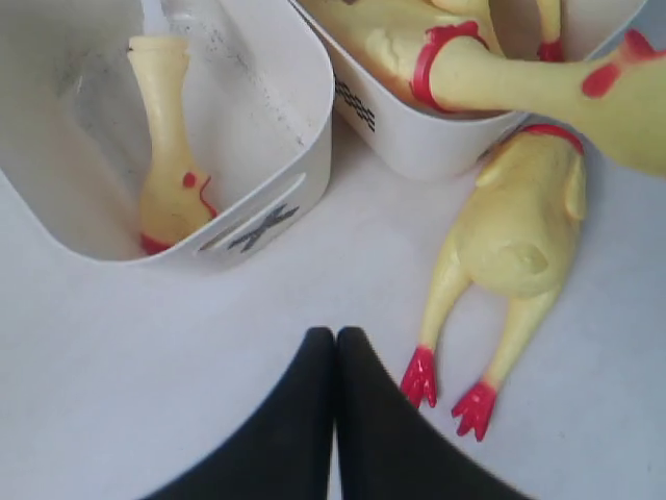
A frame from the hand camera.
Of the surface at 261,205 and the surface at 631,420, the one sitting further away is the surface at 631,420.
The surface at 53,174 lies at roughly 33 centimeters from the camera.
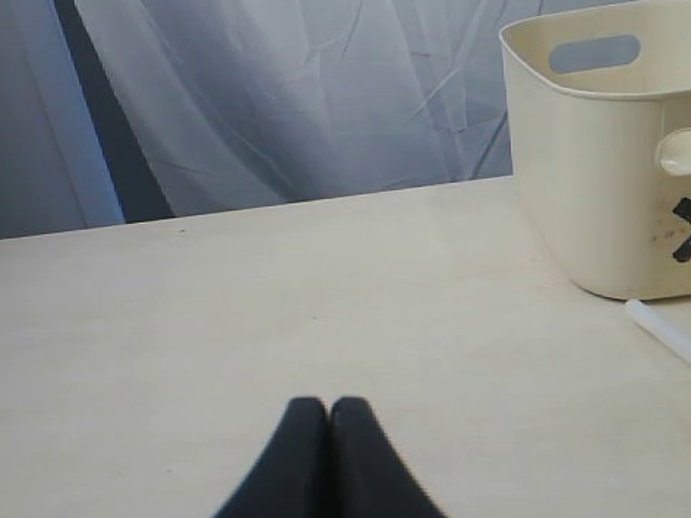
Of the surface at 622,85 and the surface at 88,515, the one sitting further away is the surface at 622,85.
The surface at 8,255 lies at roughly 68 centimeters from the camera.
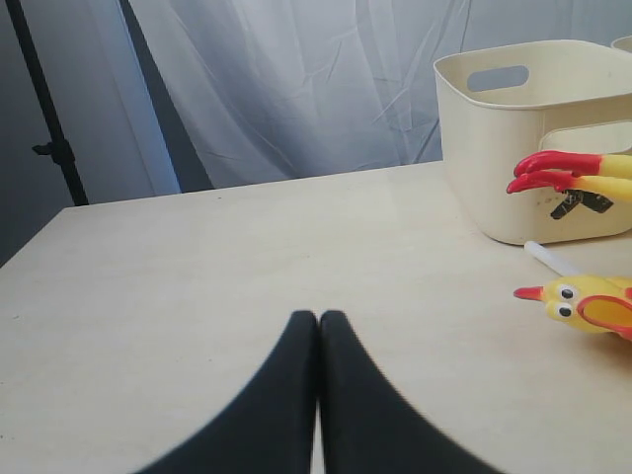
Of the surface at 85,447 and the surface at 279,165, the one sitting further away is the surface at 279,165.
The surface at 432,368 lies at roughly 36 centimeters from the camera.
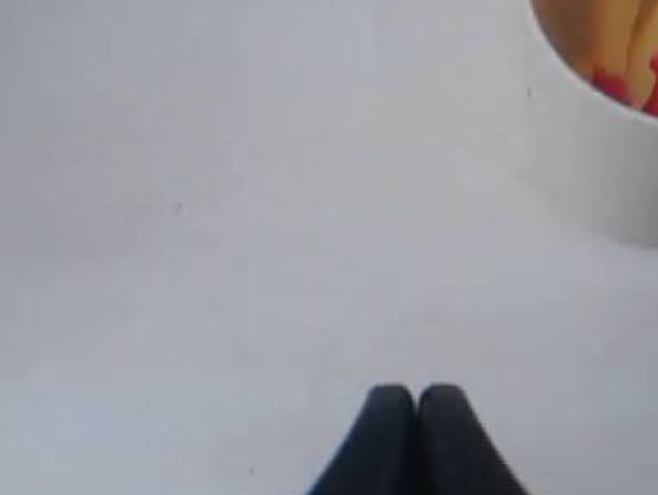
The surface at 146,299 lies at roughly 39 centimeters from the camera.
